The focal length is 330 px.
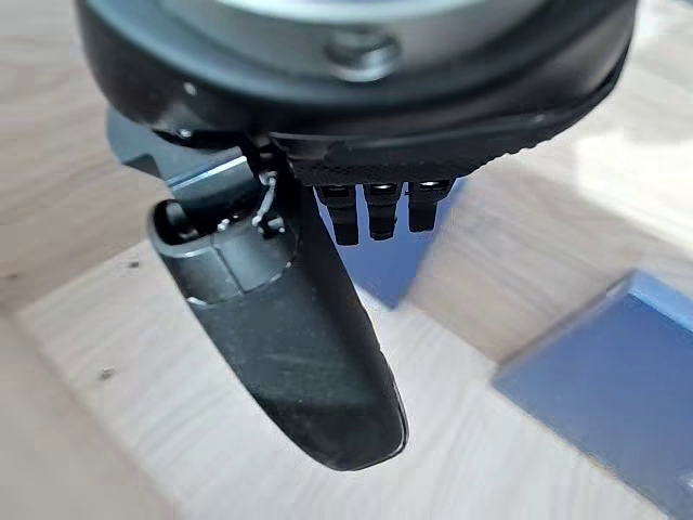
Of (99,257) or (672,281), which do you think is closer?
(672,281)

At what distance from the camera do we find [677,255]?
0.232 meters

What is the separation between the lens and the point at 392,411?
0.090 metres

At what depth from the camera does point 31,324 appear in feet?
1.128

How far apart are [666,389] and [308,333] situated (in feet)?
1.085

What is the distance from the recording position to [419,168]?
0.238 feet

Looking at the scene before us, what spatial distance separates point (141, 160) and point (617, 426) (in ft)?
1.370

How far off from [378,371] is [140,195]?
43.7 centimetres

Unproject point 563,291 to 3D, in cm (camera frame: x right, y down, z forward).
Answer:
(20.0, 2.0, 30.4)

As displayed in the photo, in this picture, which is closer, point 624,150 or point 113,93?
point 113,93

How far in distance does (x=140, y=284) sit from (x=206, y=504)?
0.247 meters

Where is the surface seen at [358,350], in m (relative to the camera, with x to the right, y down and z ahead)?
(0.003, 0.019, 0.077)

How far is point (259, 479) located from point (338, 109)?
330 mm

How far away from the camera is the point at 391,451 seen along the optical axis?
93 millimetres

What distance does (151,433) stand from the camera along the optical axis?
0.299m

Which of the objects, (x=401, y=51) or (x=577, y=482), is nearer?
(x=401, y=51)

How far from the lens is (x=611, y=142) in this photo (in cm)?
22.0

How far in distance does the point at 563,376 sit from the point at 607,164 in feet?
0.644

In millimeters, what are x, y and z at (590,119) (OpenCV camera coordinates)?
(163, -101, 220)

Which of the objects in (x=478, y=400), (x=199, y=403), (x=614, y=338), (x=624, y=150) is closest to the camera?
(x=624, y=150)

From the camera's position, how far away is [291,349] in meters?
0.068

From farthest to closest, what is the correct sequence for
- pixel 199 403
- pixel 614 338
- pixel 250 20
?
1. pixel 199 403
2. pixel 614 338
3. pixel 250 20

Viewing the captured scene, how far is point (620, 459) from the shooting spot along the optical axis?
328 mm
